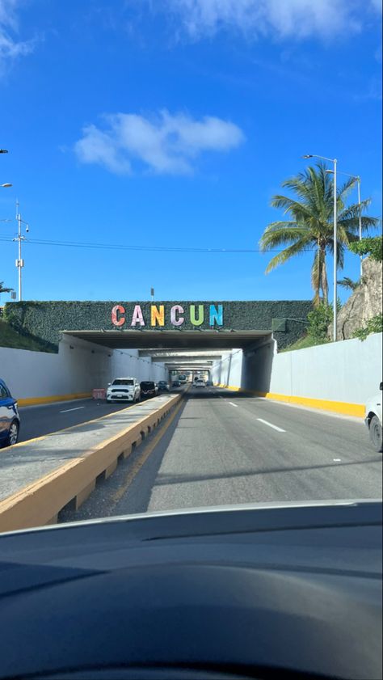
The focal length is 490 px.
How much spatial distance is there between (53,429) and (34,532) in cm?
1143

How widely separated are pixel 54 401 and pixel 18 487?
27804 mm

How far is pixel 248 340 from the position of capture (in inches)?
1524

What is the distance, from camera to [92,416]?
61.7 ft

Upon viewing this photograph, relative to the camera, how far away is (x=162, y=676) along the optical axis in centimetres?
141

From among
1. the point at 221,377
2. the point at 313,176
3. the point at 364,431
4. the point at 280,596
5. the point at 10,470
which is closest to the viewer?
the point at 280,596

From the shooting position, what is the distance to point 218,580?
1.66m

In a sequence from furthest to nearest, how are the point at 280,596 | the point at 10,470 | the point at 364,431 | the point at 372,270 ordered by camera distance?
the point at 10,470 > the point at 364,431 > the point at 372,270 > the point at 280,596

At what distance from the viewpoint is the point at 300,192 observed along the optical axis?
11.8 feet

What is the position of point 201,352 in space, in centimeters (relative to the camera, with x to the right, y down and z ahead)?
(122, 157, 5906)

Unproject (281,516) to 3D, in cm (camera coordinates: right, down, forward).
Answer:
(42, 83, 230)

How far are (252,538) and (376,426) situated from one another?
62.4 inches

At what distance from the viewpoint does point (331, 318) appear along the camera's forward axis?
12.4 ft

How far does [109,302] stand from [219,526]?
32.4 m

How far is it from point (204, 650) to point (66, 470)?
3621 millimetres

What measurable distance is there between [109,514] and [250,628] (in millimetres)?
3813

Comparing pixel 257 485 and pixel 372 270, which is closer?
pixel 372 270

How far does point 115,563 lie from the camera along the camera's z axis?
6.61 feet

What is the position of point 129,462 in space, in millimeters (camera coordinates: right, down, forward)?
(-1017, 2020, 8016)

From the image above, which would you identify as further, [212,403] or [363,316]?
[212,403]

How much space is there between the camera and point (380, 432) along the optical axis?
312 cm

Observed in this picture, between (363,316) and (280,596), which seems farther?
(363,316)

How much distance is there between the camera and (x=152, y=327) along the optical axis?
32.7m
